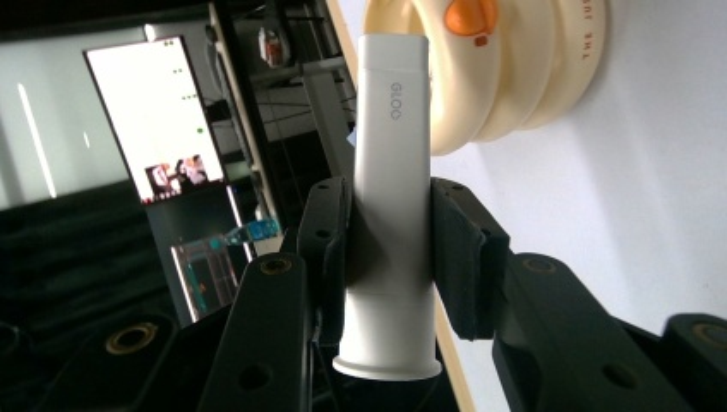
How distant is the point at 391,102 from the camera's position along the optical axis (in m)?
0.089

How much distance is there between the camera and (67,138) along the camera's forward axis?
177.8 centimetres

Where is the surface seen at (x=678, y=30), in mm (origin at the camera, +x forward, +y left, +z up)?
(158, -136, 75)

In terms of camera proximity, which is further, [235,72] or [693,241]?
[235,72]

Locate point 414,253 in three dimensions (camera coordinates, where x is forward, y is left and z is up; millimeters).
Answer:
(83, -12, -11)

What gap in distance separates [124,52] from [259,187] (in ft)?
2.374

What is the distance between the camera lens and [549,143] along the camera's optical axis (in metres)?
0.239

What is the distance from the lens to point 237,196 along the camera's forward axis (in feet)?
4.798

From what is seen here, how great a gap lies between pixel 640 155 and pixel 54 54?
235.4cm

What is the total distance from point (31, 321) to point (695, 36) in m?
2.371

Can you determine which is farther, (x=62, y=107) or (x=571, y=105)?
(x=62, y=107)

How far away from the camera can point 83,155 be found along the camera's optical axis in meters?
1.797

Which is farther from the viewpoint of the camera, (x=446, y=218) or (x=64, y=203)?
(x=64, y=203)

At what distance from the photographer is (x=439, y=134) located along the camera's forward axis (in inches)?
7.16

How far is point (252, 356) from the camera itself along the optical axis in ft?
0.163

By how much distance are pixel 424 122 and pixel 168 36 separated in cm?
160.8

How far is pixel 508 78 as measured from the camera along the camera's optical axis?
16.8cm
